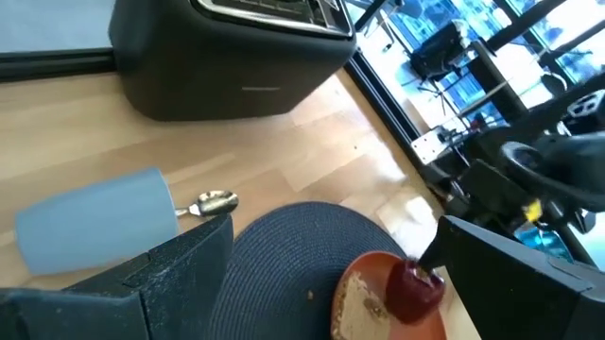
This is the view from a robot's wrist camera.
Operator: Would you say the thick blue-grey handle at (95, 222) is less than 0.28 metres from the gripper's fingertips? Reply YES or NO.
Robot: YES
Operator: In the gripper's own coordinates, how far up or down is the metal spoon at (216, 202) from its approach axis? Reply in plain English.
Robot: The up/down move of the end effector in its own frame that lines it up with the metal spoon at (216, 202) is 0.094 metres down.
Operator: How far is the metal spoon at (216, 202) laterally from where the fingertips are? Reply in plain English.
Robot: Roughly 0.111 metres to the left for the metal spoon at (216, 202).
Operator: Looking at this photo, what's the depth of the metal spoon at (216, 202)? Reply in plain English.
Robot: Roughly 0.346 metres from the viewpoint.
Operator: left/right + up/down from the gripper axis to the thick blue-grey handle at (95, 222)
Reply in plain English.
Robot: Aligning the claw with the thick blue-grey handle at (95, 222) in the end effector's frame takes 0.171 metres to the left and 0.059 metres down.
